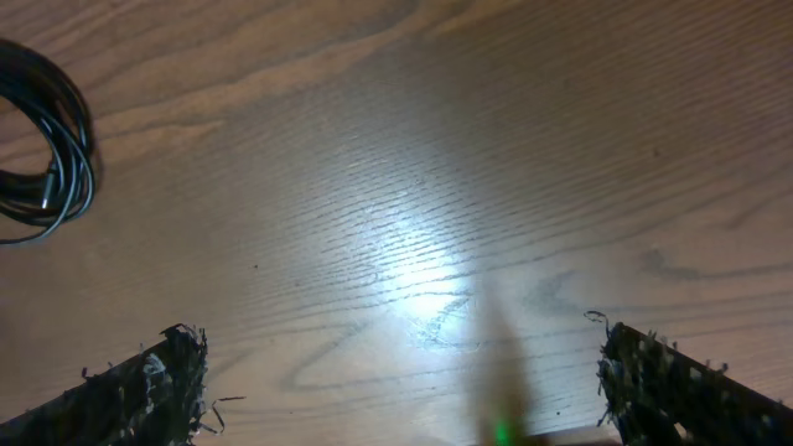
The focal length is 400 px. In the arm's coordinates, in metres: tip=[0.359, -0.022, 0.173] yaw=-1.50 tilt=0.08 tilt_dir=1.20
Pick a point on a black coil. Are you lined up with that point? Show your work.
Black coil: pixel (45, 198)
Spot straight below the gripper: (415, 167)
Offset right in the picture ≈ -0.262 m
Offset up in the picture ≈ -0.025 m
Picture right, in the arm's axes = (cos(yaw), sin(yaw)) = (cos(-1.50), sin(-1.50)) = (0.071, -0.997)
Picture up, in the arm's axes = (-sin(yaw), cos(yaw)) = (0.997, 0.071)
Move = offset right × picture right + offset up × picture up = -0.262 × (0.071, -0.997) + (-0.025) × (0.997, 0.071) = (-0.044, 0.259) m
New position = tip + move = (0.359, -0.022) + (-0.044, 0.259) = (0.315, 0.237) m
Distance to move = √((-0.044)² + 0.259²) = 0.263 m
Lined up (within 0.02 m)? 0.263 ≥ 0.02, so no
